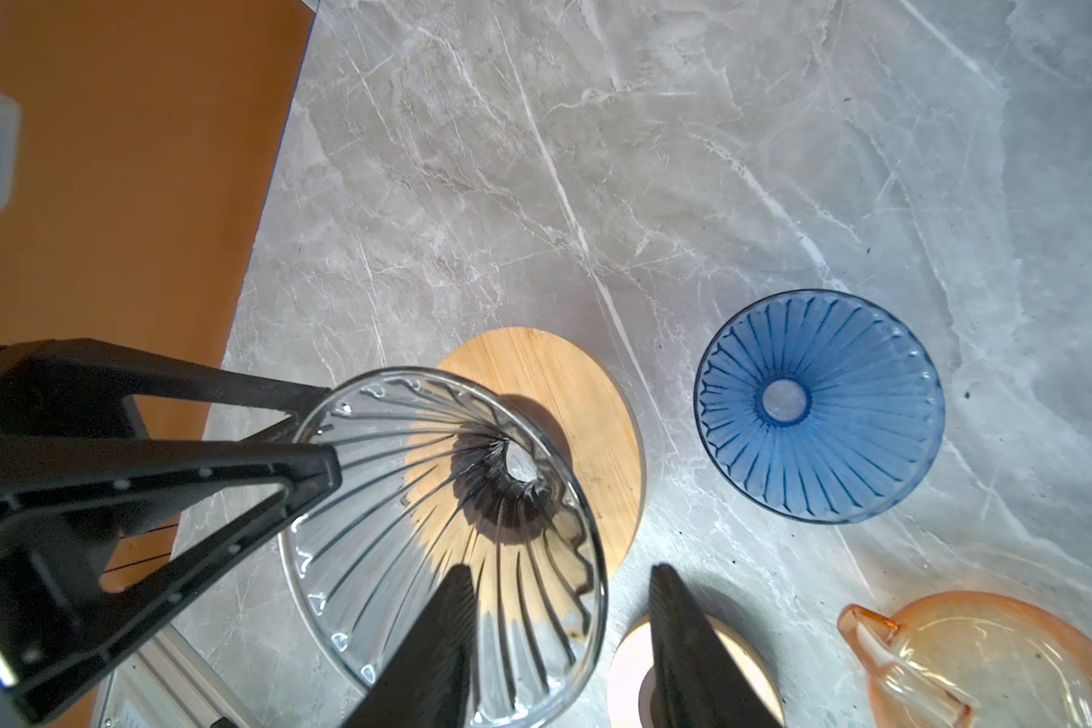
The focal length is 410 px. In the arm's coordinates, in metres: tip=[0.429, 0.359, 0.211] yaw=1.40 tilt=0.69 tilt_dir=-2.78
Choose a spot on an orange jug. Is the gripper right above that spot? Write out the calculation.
Orange jug: pixel (972, 658)
Where the gripper would land: (634, 509)
Offset right in the picture ≈ 0.146 m
Offset up in the picture ≈ -0.084 m
Picture right, in the arm's axes = (cos(yaw), sin(yaw)) = (cos(1.40), sin(1.40)) = (0.170, 0.985)
Picture up, in the arm's axes = (-sin(yaw), cos(yaw)) = (-0.985, 0.170)
Move = offset right · picture right + offset up · picture up = 0.146 · (0.170, 0.985) + (-0.084) · (-0.985, 0.170) = (0.108, 0.130) m
Goal = tip + move = (0.429, 0.359) + (0.108, 0.130) = (0.537, 0.489) m
Length of the move = √(0.108² + 0.130²) = 0.169 m
Lined up (within 0.02 m)? 0.169 ≥ 0.02, so no
